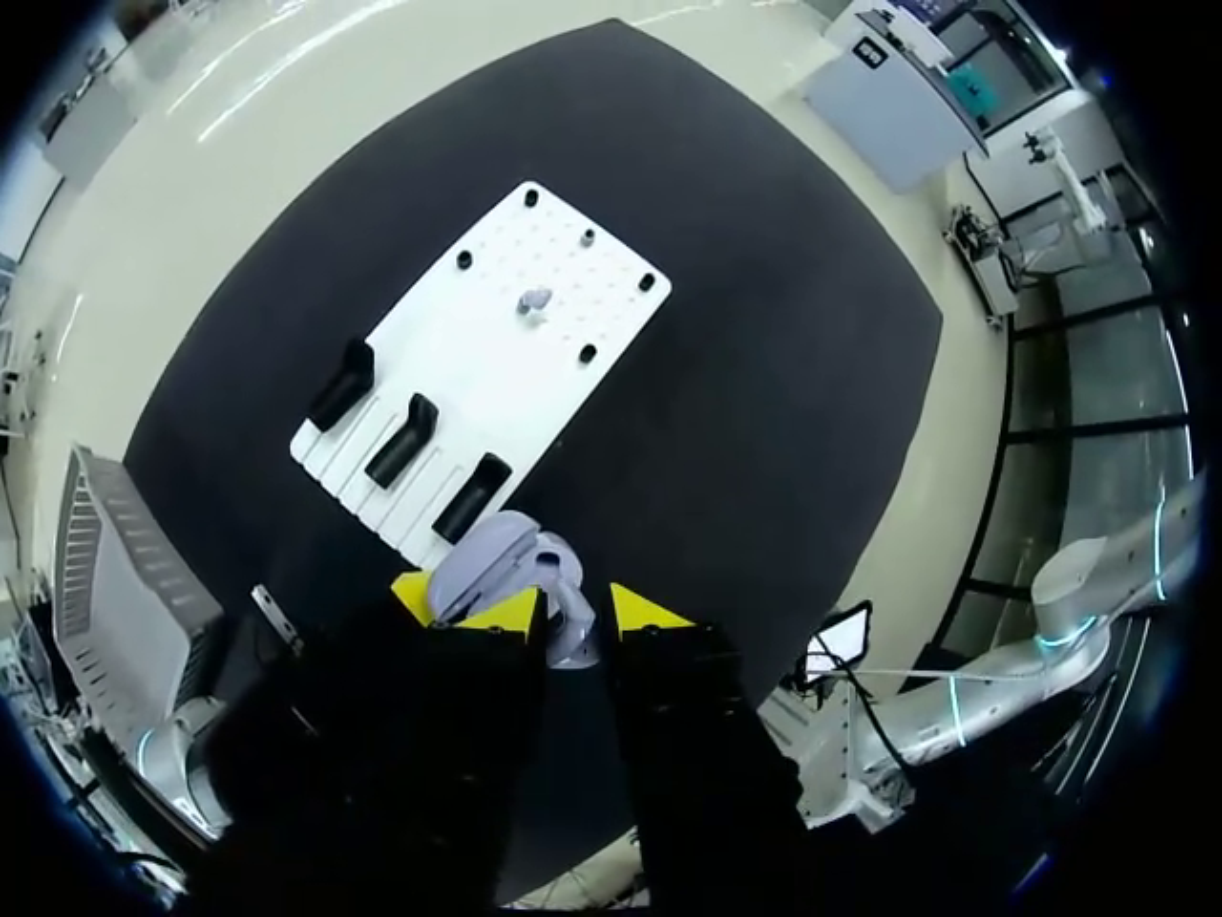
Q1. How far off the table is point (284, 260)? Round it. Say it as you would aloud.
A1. zero inches

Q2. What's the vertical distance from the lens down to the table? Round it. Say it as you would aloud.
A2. eleven inches

